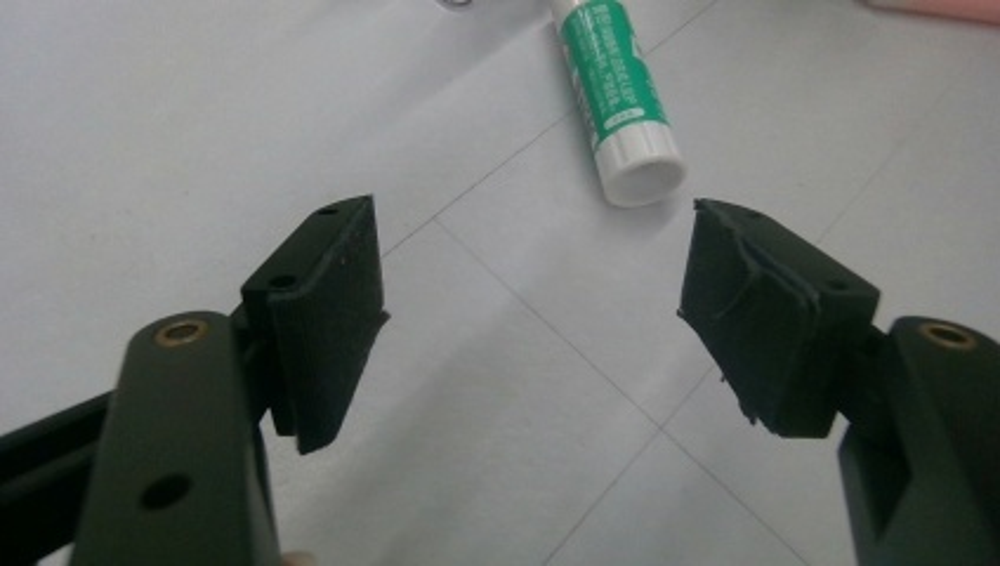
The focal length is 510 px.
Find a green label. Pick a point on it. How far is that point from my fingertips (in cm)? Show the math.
Where the fingertips would meet: pixel (522, 260), depth ≈ 10.8 cm
Green label: pixel (612, 83), depth ≈ 16.1 cm
Ahead = object depth − fingertip depth = 16.1 − 10.8 = 5.3 cm
Right of the fingertips ≈ 3.1 cm
Down from the fingertips ≈ -5.8 cm
Total distance = √(ahead² + right² + down²) = √(5.3² + 3.1² + (-5.8)²) = 8.4 cm
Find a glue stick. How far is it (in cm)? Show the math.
Position in the image: (640, 163)
Edge pixels: (581, 107), (651, 86)
Size in pixels = √((651 − 581)² + (107 − 86)²) = 73 px
Physical size ≈ 2.3 cm
Distance = focal length × physical size / size in pixels = 510 × 2.3 / 73 = 16.1 cm
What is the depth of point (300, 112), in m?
0.185
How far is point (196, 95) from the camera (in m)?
0.188
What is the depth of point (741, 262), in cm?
8.9
